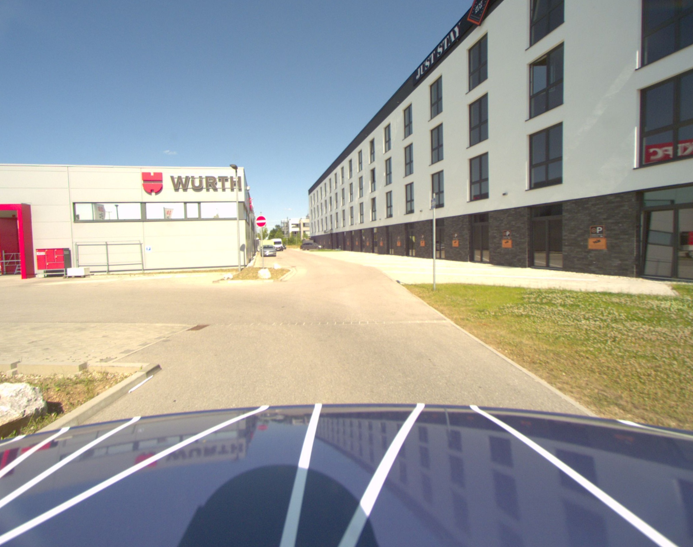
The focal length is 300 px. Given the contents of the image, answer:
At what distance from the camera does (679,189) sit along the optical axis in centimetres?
966

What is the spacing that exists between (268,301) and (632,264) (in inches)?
475

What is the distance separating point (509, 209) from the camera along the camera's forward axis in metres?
15.6

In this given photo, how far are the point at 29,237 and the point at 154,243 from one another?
6676 mm

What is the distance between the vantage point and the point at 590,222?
1211 centimetres

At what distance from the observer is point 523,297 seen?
8.98 m

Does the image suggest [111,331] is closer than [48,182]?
Yes

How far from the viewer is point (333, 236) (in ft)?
170

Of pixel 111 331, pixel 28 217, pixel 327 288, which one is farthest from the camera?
pixel 28 217

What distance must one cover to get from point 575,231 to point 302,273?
11858mm

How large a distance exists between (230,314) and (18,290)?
41.6ft

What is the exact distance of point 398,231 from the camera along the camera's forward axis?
27.8 metres

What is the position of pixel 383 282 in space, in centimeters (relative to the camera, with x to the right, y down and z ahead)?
(141, 34, 1240)

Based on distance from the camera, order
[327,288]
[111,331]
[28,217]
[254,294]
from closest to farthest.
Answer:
[111,331], [254,294], [327,288], [28,217]

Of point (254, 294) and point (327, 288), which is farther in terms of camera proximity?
point (327, 288)

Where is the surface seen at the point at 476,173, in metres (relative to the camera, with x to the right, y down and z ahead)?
(7.52, -5.91, 18.23)

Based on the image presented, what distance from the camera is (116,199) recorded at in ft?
55.9

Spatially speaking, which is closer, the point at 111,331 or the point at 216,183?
the point at 111,331

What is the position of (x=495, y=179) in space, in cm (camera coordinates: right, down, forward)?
(766, -493, 1632)

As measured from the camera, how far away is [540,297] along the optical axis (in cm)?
892

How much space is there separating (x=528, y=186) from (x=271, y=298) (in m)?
12.7

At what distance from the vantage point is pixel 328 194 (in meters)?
54.0

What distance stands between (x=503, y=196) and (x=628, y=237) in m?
5.79
